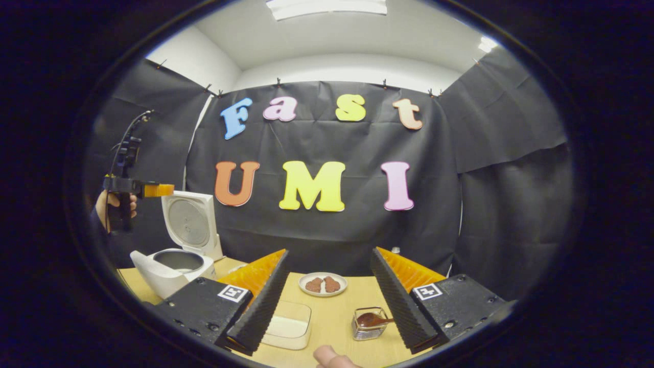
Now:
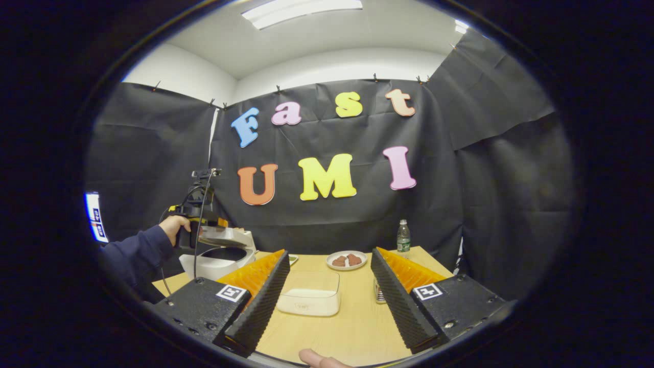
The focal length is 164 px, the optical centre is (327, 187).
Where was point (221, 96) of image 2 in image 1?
[220, 84]
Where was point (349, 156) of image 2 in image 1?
[342, 165]
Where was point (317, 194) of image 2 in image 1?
[299, 204]
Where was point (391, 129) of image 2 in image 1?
[393, 141]
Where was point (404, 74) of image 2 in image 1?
[416, 85]
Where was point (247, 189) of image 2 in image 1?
[223, 186]
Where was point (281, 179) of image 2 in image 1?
[261, 180]
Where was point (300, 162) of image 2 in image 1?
[285, 165]
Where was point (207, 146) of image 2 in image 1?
[191, 132]
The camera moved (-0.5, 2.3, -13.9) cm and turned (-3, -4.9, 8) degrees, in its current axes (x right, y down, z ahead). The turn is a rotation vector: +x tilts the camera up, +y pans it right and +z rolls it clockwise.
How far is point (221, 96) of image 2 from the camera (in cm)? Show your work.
In image 1: (220, 84)
Lens distortion: too large to triangulate
Depth ≈ 147.1 cm
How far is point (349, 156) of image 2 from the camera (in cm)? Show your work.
In image 1: (342, 165)
Lens distortion: small
Corrected for the turn = (342, 165) rotated by (3, 4.9, -8) degrees = (353, 153)
Shift in x = 353 − 349 = 4 px, too small to triangulate
Depth ≈ 102.1 cm
